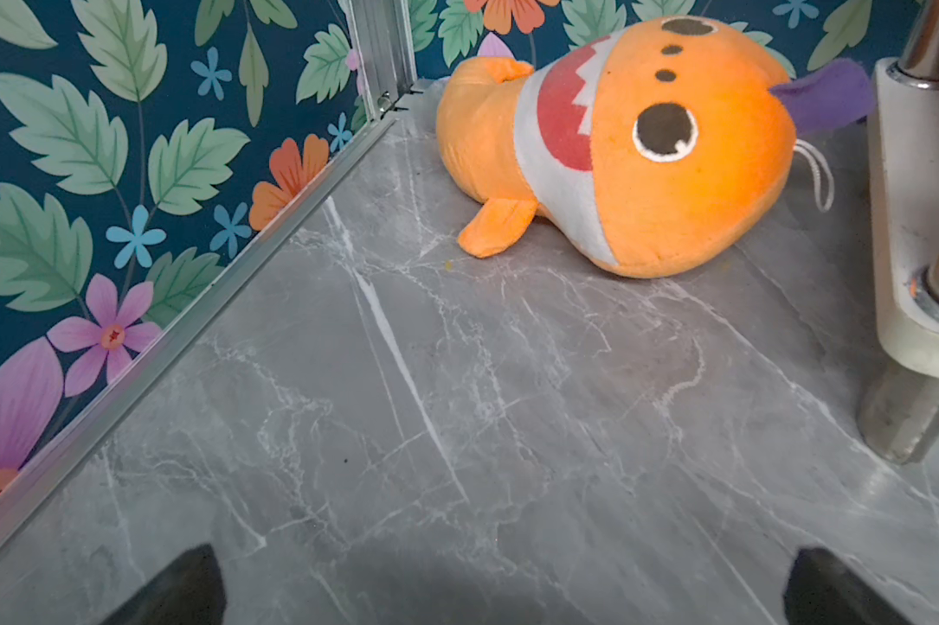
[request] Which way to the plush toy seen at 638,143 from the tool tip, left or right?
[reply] The plush toy seen at 638,143? right.
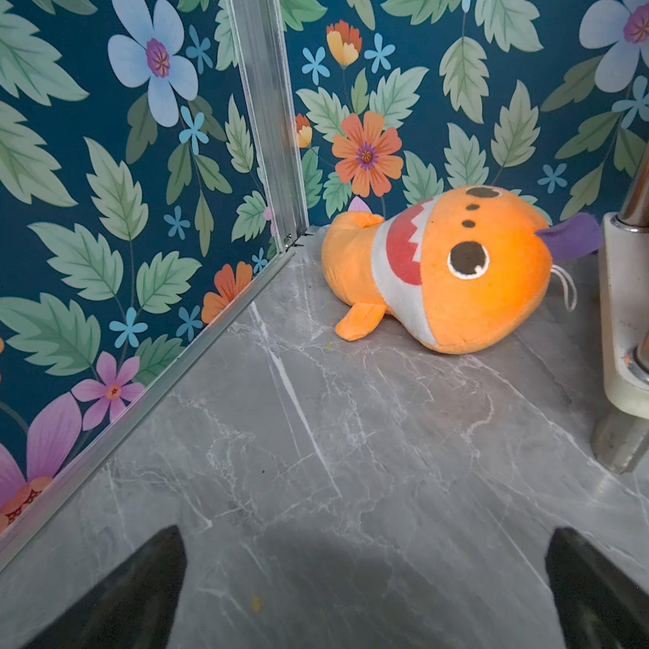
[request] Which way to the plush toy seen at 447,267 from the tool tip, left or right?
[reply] The plush toy seen at 447,267? right.
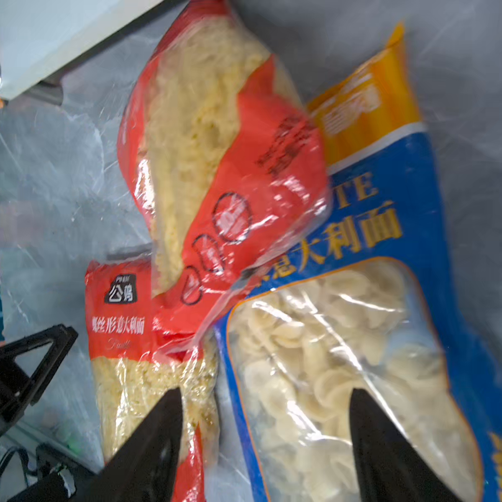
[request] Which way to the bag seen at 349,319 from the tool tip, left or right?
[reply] The bag seen at 349,319? right.
